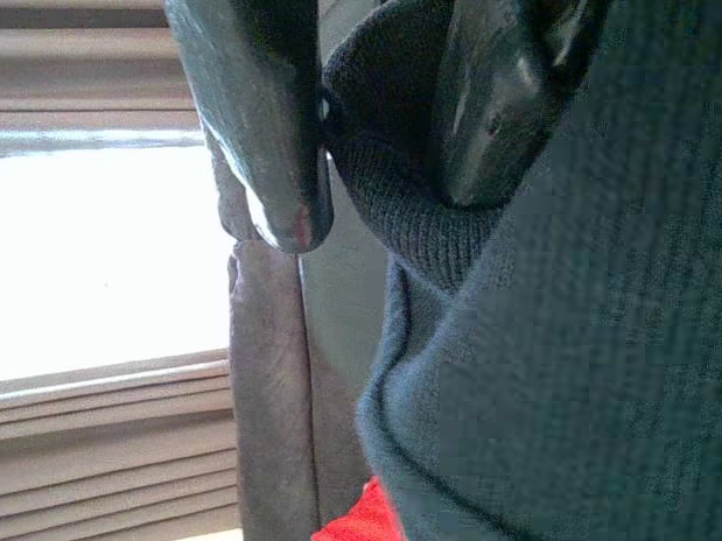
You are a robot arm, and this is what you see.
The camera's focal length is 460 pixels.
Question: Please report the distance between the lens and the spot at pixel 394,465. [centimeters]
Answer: around 8.4 centimeters

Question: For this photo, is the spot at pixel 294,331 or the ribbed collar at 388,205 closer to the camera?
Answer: the ribbed collar at 388,205

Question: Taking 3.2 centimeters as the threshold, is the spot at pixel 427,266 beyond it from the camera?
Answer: yep

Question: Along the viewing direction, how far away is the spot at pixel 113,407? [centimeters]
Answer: around 117.8 centimeters

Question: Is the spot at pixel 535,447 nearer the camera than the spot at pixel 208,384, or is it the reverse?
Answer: the spot at pixel 535,447

